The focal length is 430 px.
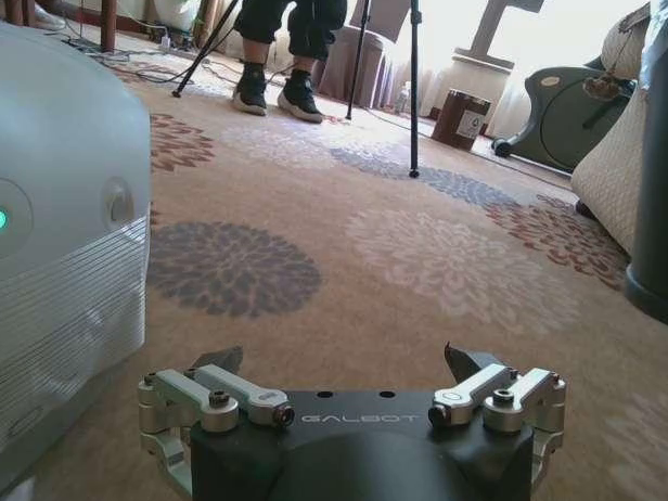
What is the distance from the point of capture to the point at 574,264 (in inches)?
38.24

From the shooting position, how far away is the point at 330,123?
1.809 metres

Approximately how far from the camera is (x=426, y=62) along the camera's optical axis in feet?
10.436

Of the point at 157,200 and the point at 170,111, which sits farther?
the point at 170,111

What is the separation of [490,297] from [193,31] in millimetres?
3238

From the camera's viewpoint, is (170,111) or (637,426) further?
(170,111)

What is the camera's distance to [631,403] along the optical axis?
0.524 meters

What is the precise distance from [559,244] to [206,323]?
0.945m

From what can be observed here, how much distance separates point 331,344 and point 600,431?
0.306 metres

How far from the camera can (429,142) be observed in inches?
80.94

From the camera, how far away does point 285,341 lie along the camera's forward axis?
17.98 inches

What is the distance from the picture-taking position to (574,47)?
275.6cm

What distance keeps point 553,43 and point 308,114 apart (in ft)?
6.661

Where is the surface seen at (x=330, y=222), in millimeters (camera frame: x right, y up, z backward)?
(-7, 52, -800)

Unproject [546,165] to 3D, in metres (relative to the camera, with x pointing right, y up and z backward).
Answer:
(1.162, 0.468, -2.345)

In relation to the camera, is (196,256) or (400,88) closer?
(196,256)

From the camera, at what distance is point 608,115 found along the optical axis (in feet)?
7.089

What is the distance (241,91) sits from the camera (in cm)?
156.4

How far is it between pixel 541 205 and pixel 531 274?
0.703 metres

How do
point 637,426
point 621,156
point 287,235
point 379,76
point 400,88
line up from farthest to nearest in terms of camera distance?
point 400,88
point 379,76
point 621,156
point 287,235
point 637,426

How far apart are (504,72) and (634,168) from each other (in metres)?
2.201

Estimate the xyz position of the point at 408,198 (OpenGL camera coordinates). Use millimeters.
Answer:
(188, 131, -1083)

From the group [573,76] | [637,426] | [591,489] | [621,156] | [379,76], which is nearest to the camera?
[591,489]
